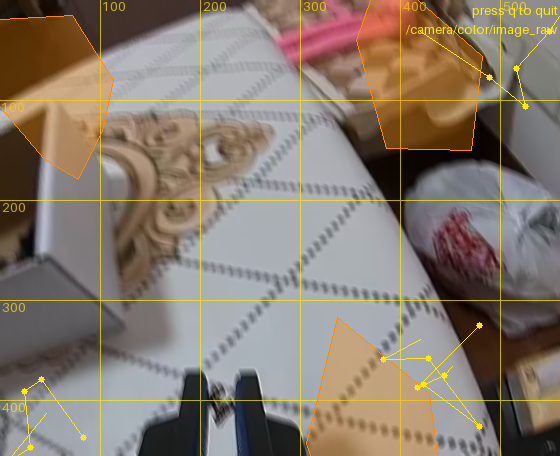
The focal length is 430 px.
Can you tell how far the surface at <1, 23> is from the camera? roughly 190.2 centimetres
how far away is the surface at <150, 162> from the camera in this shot roughly 27.2 centimetres
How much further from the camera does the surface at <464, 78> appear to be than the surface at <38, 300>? roughly 45.5 centimetres
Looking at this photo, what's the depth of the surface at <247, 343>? roughly 18.8 centimetres
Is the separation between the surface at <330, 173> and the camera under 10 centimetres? no
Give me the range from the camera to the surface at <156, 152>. roughly 27.7 centimetres
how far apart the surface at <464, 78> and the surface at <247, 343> roughly 61.1 centimetres
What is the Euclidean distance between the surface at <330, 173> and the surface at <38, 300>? roughly 16.4 centimetres
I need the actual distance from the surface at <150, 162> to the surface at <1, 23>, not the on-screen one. roughly 251.1 centimetres
